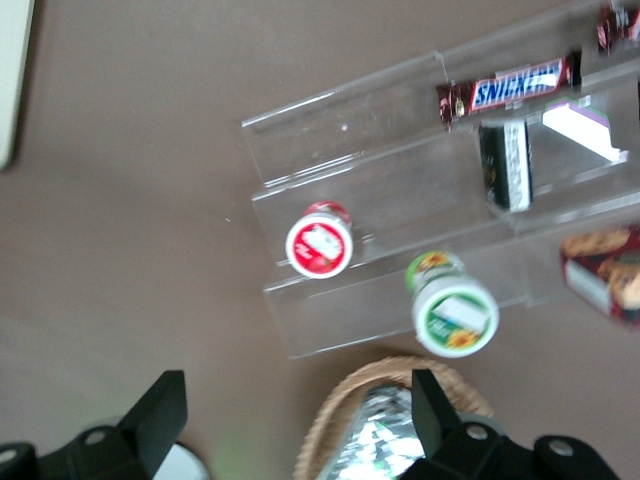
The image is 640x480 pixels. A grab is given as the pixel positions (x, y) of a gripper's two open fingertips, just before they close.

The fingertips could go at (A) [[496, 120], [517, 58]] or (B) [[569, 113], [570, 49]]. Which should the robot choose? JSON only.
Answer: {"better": "A", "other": "off_balance"}

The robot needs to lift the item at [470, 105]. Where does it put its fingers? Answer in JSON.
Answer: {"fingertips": [[497, 65], [503, 115]]}

